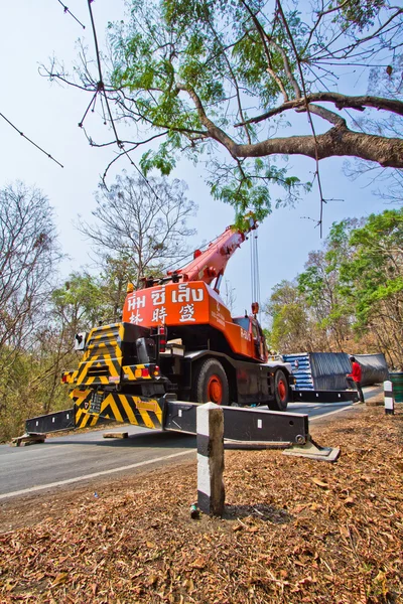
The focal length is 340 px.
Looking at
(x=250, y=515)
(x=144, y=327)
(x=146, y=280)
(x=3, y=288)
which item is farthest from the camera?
(x=3, y=288)

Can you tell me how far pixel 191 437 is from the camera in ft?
21.6

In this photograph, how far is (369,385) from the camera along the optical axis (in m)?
25.2

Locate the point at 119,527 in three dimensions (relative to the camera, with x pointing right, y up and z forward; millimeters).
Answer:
(-531, -1462, 2217)

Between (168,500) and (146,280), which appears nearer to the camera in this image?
(168,500)

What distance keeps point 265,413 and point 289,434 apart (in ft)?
1.11

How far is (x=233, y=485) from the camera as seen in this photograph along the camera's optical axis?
2969mm

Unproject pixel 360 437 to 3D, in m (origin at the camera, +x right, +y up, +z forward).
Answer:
(2.34, -2.00, 5.06)

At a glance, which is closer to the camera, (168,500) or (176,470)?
(168,500)

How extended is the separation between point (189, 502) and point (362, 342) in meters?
43.2

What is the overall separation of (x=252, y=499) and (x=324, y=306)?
41560mm

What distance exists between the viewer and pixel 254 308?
961 cm

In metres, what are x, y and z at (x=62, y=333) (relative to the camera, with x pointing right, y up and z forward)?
(-5.93, -1.36, 14.68)

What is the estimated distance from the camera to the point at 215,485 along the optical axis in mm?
2377

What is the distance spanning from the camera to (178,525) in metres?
2.23

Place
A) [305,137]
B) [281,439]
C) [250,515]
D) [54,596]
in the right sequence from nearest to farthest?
[54,596], [250,515], [281,439], [305,137]

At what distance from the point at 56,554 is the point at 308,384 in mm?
18694

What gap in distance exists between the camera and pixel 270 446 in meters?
4.39

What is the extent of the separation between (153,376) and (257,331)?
489 cm

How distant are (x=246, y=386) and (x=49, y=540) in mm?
6204

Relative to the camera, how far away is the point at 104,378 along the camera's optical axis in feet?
19.2

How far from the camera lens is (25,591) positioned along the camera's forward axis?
5.41ft

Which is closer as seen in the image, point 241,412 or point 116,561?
point 116,561
